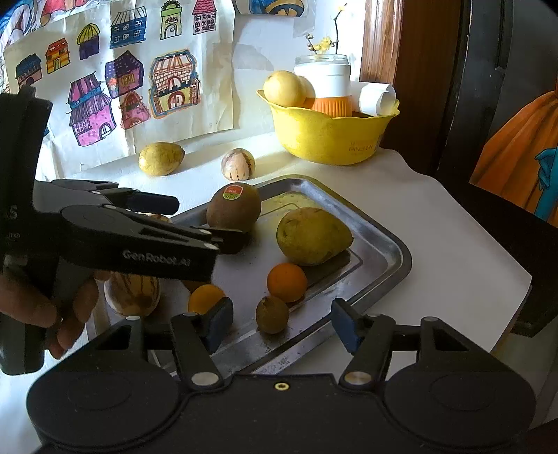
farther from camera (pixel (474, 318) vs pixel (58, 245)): pixel (474, 318)
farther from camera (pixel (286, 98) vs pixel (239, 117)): pixel (239, 117)
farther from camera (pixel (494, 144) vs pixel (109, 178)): pixel (494, 144)
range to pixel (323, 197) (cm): 31.3
